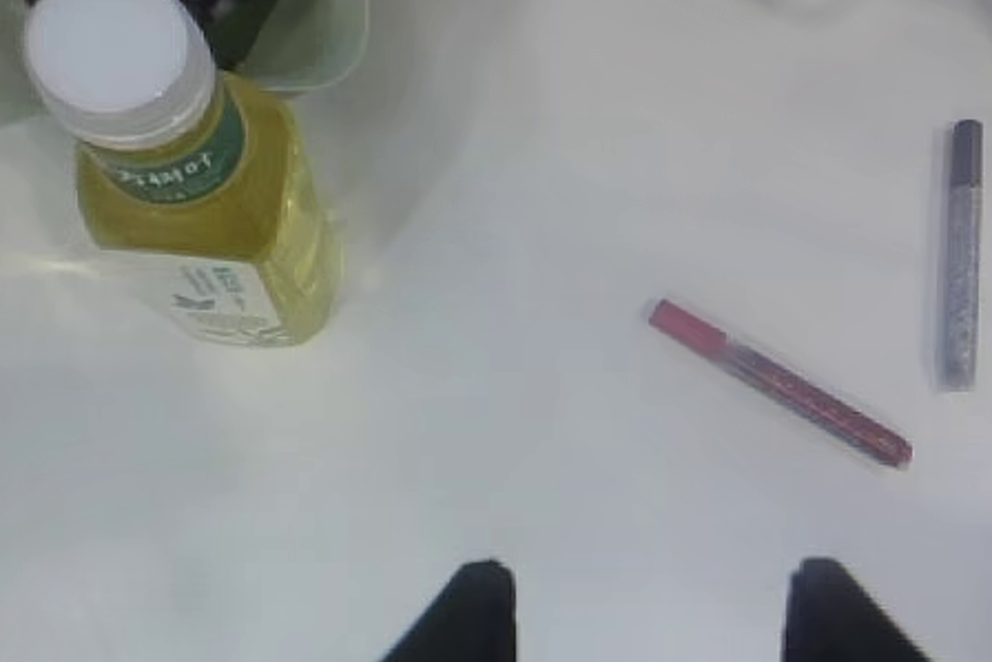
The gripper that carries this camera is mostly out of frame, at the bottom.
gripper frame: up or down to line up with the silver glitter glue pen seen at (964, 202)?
down
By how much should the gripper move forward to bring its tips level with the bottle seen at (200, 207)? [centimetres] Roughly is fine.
approximately 21cm
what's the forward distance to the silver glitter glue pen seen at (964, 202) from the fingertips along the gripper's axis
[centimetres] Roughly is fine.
approximately 40cm
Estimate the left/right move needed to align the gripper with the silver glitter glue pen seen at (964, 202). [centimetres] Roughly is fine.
15cm to the right
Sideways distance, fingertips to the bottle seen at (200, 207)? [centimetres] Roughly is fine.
13cm to the left
